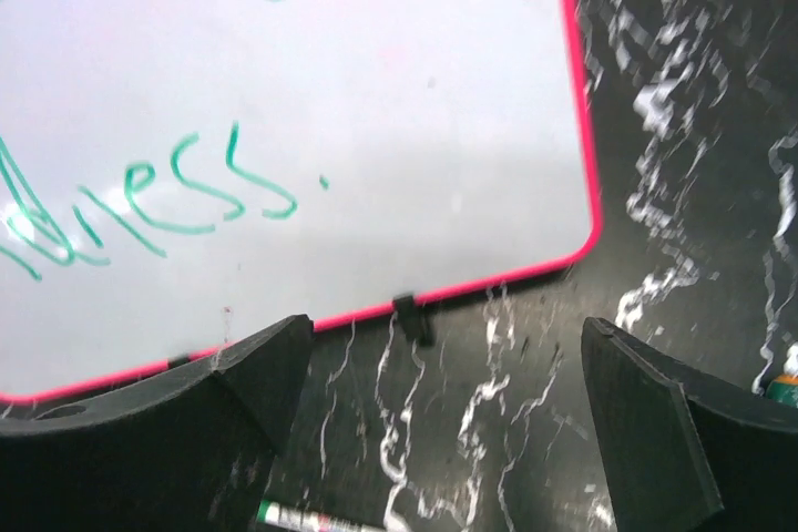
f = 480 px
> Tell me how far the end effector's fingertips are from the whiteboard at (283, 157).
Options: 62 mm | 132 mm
132 mm
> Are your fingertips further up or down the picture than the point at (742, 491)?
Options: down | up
up
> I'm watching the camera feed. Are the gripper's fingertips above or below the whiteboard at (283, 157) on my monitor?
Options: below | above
below
